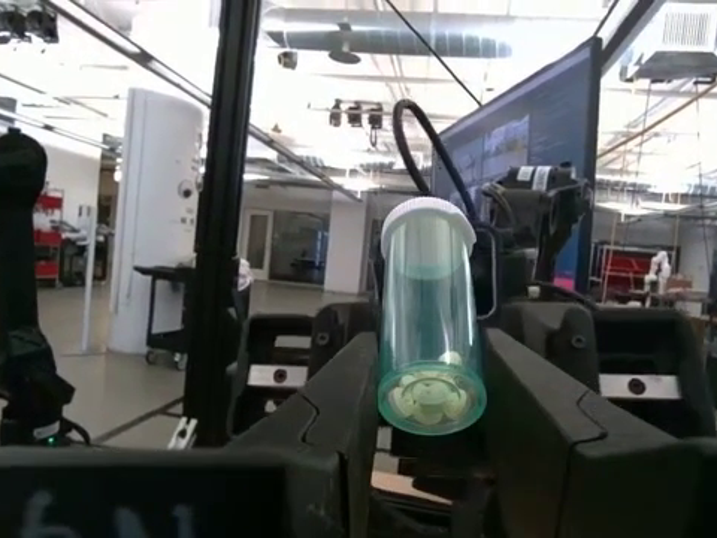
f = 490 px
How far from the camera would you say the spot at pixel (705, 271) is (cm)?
457.8cm
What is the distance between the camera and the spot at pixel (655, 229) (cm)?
457.4cm
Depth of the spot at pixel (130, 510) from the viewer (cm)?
3.7cm
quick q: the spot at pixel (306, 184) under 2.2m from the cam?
Nope
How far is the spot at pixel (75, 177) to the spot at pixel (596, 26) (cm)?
508.3cm
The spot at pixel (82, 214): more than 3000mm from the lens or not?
Yep
